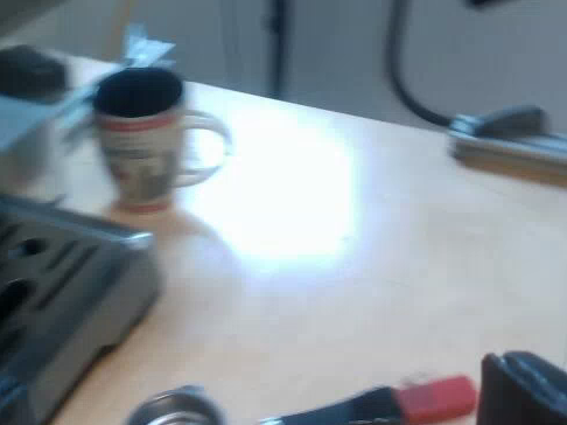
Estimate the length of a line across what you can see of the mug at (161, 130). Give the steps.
Physical size ≈ 10.4 cm
Endpoints: (140, 68), (181, 186)
Apparent size = √((181 - 140)² + (186 - 68)²) = 125 px
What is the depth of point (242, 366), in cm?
45.8
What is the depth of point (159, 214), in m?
0.58
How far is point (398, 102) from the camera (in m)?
1.87
